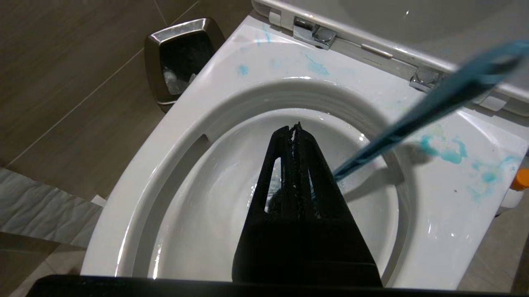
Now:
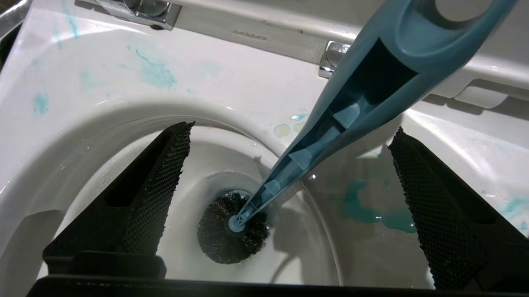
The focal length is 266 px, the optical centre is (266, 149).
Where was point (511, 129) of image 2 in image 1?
[507, 125]
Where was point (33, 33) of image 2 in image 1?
[242, 35]
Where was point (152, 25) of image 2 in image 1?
[316, 46]
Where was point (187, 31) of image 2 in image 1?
[336, 52]
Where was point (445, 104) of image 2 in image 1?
[474, 110]
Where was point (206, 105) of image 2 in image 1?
[344, 88]
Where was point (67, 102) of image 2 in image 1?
[259, 72]
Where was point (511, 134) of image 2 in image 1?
[507, 127]
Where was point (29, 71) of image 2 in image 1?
[237, 53]
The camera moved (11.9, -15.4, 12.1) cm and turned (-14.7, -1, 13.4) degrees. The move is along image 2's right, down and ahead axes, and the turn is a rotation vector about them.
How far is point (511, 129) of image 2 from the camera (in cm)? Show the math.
In image 1: (507, 125)
Lens distortion: small
Corrected for the turn = (507, 125) rotated by (14.7, 1, -13.4) degrees = (516, -11)
Parallax in y = -11 - 129 = -140 px
Pixels from centre = -11 - 149 = -160 px
Depth = (focal length * move down - pixels from centre * move ahead) / parallax = (266 * (-15.4) - (-160) * 12.1) / (-140) = (-4096.4 - (-1936)) / (-140) = -2160.4 / (-140) = 15.4 cm
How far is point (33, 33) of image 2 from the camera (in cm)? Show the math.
In image 1: (242, 35)
Lens distortion: too large to triangulate
Depth by eye ~ 22.2 cm
